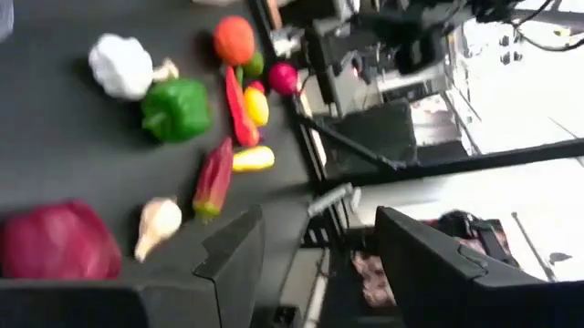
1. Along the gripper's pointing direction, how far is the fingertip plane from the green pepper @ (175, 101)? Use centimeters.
23.1 cm
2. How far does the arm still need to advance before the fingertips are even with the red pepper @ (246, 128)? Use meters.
0.419 m
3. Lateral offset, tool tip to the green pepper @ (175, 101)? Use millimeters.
Left: 141 mm
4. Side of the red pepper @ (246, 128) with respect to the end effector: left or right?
Left
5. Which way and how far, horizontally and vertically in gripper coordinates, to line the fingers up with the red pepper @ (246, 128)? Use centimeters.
Left: 9.6 cm, then down: 6.0 cm
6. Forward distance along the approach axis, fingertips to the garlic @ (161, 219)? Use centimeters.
18.1 cm
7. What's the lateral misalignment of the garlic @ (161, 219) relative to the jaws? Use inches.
Left: 6.1 in
